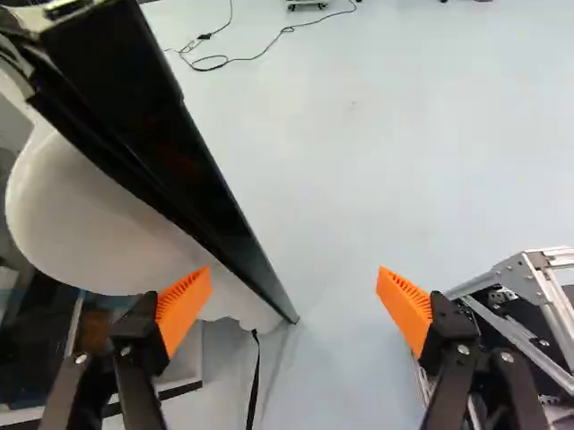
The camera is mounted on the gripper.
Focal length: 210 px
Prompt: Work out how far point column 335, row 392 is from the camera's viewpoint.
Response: ~64 cm

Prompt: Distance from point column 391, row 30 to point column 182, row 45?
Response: ~197 cm

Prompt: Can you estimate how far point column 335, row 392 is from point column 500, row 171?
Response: ~125 cm

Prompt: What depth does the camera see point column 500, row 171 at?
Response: ~105 cm

